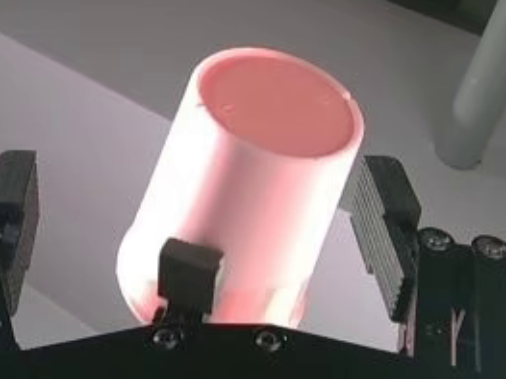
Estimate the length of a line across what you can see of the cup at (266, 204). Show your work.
Real size ≈ 5.7 cm
Edge pixels: (155, 167), (330, 226)
Size in pixels = √((330 - 155)² + (226 - 167)²) = 185 px
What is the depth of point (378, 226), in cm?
16.7
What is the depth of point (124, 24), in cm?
92.1
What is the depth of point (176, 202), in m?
0.23
